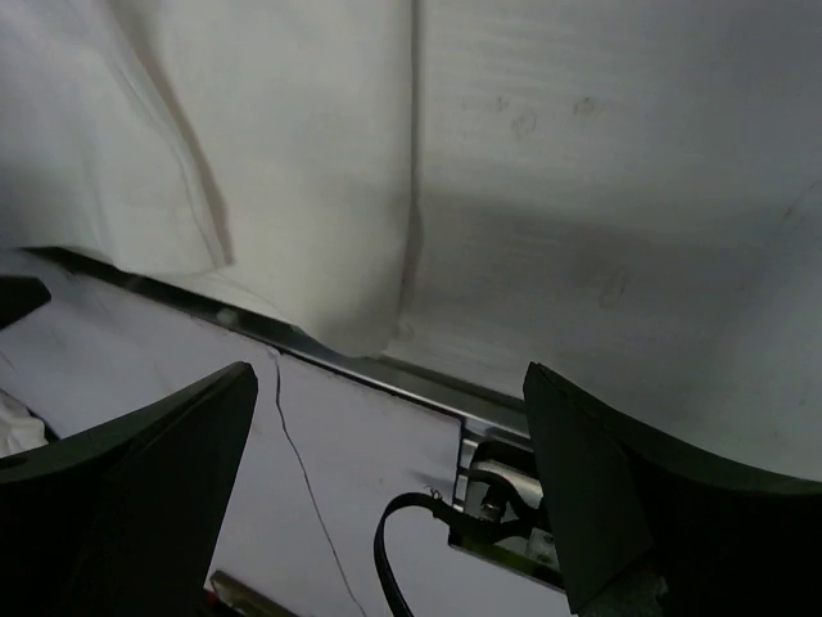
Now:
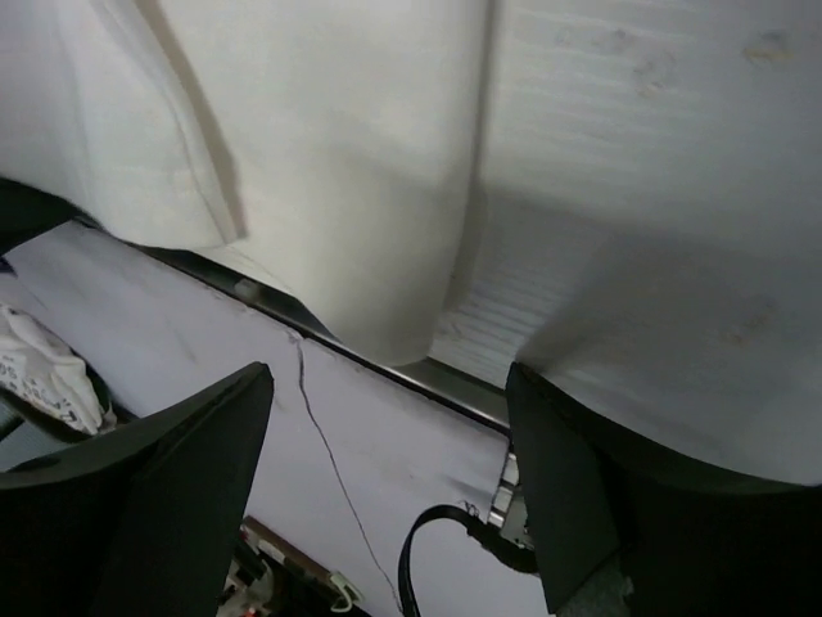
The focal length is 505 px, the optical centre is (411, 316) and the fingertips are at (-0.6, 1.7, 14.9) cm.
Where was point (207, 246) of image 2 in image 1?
[200, 271]
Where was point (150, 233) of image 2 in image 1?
[152, 264]
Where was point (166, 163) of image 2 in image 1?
[169, 204]
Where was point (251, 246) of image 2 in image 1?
[236, 270]
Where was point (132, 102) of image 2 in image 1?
[143, 155]
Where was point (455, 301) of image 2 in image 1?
[406, 303]
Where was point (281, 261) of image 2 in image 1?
[263, 280]
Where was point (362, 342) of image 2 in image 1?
[333, 344]
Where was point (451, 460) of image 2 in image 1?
[415, 454]
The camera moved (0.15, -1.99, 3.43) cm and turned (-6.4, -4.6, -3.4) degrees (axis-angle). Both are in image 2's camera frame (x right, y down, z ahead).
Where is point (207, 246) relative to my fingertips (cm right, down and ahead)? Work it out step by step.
In image 1: (200, 271)
Lens distortion: small
Without the rotation = (200, 271) rotated by (6.4, 4.6, 3.4) degrees = (248, 204)
Parallax in y = 204 - 246 = -42 px
Pixels from centre = 204 - 316 = -112 px
Depth = (focal length * move down - pixels from centre * move ahead) / parallax = (505 * (-1.99) - (-112) * 3.43) / (-42) = (-1004.95 - (-384.16)) / (-42) = -620.79 / (-42) = 14.8 cm
Right of the camera = (x - centre x) * depth / focal length = (207 - 411) * 14.8 / 505 = -6.0 cm
Down from the camera = (y - centre y) * depth / focal length = (246 - 316) * 14.8 / 505 = -2.1 cm
From the fingertips = (right, down, depth) - fingertips = (-6.0, -2.1, 14.8) - (-0.6, 1.7, 14.9) = (-5.4, -3.8, -0.1) cm
Is that point where the fingertips would close? no
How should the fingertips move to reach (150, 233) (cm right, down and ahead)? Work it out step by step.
In image 1: (152, 264)
Lens distortion: small
Without the rotation = (152, 264) rotated by (6.4, 4.6, 3.4) degrees = (202, 195)
Parallax in x = 202 - 150 = 52 px
Pixels from centre = 202 - 411 = -209 px
Depth = (focal length * move right - pixels from centre * move ahead) / parallax = (505 * 0.15 - (-209) * 3.43) / 52 = (75.75 - (-716.87)) / 52 = 792.62 / 52 = 15.2 cm
Right of the camera = (x - centre x) * depth / focal length = (150 - 411) * 15.2 / 505 = -7.9 cm
Down from the camera = (y - centre y) * depth / focal length = (233 - 316) * 15.2 / 505 = -2.5 cm
From the fingertips = (right, down, depth) - fingertips = (-7.9, -2.5, 15.2) - (-0.6, 1.7, 14.9) = (-7.3, -4.2, 0.3) cm
Is that point where the fingertips would close? no
